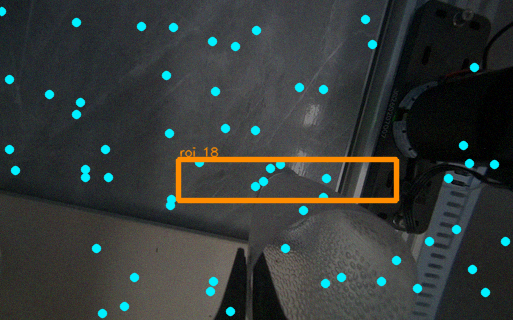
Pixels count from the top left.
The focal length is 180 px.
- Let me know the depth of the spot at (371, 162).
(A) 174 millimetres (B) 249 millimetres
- (A)
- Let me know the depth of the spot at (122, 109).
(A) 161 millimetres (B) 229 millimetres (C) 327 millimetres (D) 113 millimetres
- (A)
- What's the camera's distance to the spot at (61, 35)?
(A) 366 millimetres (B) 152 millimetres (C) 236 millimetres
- (B)
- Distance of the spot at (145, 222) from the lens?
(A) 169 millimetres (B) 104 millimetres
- (A)
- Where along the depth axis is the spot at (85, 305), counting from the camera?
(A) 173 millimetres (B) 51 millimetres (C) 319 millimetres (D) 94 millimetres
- (A)
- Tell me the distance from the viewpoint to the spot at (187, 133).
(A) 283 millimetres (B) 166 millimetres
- (B)
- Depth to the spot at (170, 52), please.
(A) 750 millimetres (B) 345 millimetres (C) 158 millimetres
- (C)
